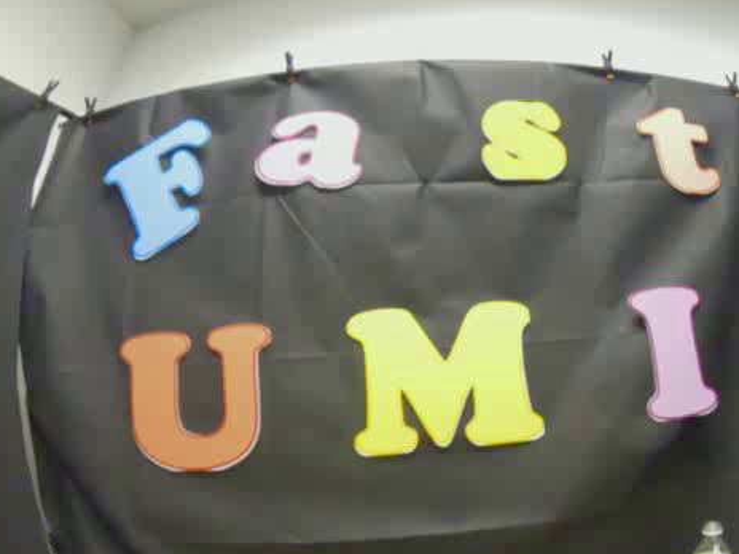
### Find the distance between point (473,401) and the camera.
0.89 meters

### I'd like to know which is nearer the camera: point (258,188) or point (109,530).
Point (109,530)

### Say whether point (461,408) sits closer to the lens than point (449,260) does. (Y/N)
Y

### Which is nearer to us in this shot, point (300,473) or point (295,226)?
Point (300,473)

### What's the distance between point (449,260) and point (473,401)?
0.33 meters

